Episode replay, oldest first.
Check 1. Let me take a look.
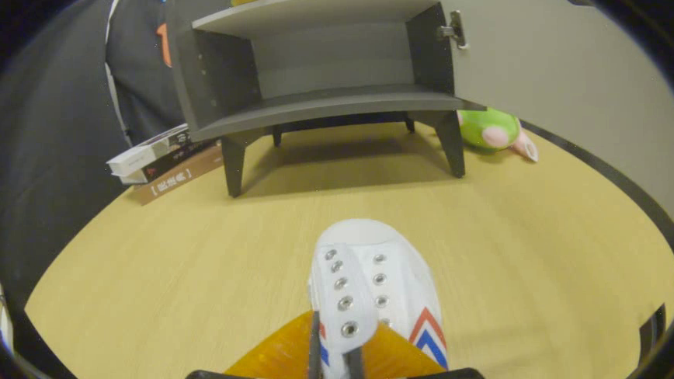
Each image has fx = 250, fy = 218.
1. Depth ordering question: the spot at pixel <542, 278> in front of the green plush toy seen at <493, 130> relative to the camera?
yes
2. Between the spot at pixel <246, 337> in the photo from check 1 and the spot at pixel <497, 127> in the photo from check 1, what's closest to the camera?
The closer one is the spot at pixel <246, 337> in the photo from check 1.
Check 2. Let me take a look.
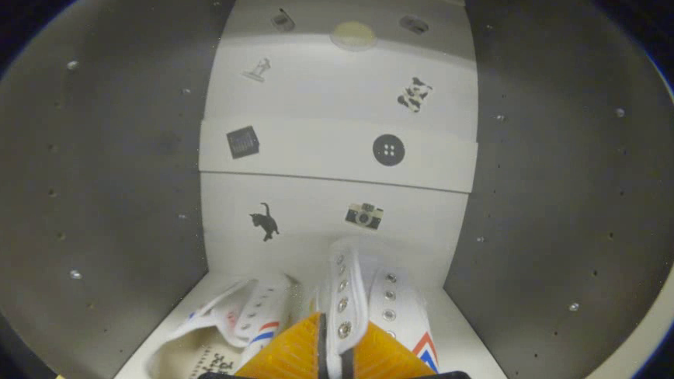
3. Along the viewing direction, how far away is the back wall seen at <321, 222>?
Looks like 29.5 centimetres.
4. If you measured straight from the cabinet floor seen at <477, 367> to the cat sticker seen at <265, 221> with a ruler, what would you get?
Roughly 30.4 centimetres in a straight line.
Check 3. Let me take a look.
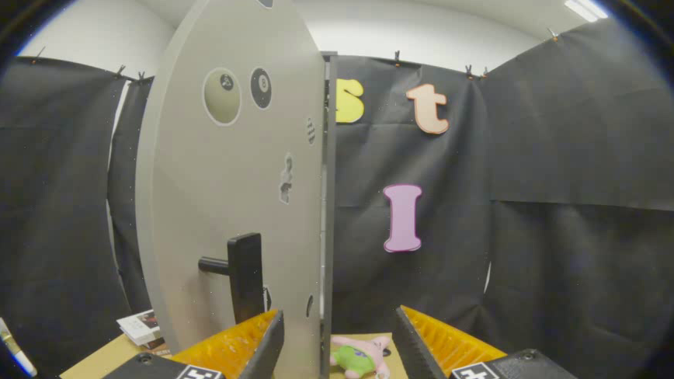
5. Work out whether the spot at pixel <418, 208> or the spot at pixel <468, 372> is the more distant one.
The spot at pixel <418, 208> is the farther one.
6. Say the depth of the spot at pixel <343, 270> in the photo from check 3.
Somewhere near 92.9 centimetres.
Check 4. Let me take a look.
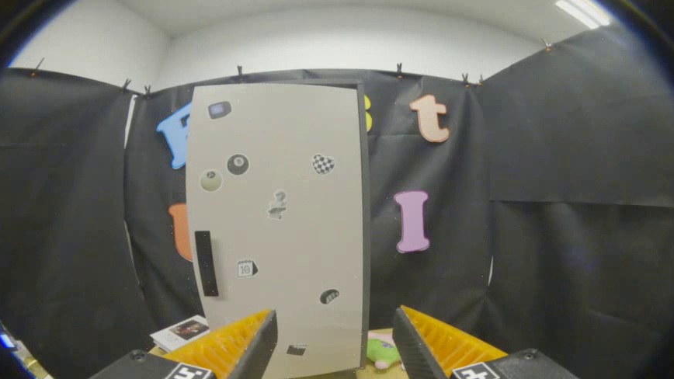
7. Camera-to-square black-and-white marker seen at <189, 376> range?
Approximately 5.3 centimetres.
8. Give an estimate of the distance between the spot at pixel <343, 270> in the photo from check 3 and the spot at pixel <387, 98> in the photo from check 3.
About 82.0 centimetres.
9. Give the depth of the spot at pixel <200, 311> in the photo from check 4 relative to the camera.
Roughly 104.7 centimetres from the viewpoint.
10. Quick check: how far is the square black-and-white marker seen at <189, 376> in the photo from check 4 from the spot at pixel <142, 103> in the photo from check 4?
Straight line: 178.7 centimetres.
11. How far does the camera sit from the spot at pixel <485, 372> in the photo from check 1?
The camera is 8.9 centimetres from the spot at pixel <485, 372> in the photo from check 1.
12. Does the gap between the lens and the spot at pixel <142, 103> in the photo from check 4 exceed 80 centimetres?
yes
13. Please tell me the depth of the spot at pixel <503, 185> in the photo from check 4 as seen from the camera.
Around 107.7 centimetres.
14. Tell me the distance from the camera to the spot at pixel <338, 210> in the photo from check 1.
About 27.3 centimetres from the camera.
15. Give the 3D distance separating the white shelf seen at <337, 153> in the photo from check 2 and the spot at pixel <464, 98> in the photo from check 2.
I get 18.6 centimetres.
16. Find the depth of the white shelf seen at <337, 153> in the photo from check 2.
28.3 centimetres, roughly.
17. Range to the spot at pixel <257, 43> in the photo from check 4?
Around 134.7 centimetres.
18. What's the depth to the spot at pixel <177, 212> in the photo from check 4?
Somewhere near 112.0 centimetres.
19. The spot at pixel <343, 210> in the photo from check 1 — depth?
27.1 centimetres or so.
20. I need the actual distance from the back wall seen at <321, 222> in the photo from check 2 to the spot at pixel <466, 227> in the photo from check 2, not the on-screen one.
Close to 18.5 centimetres.
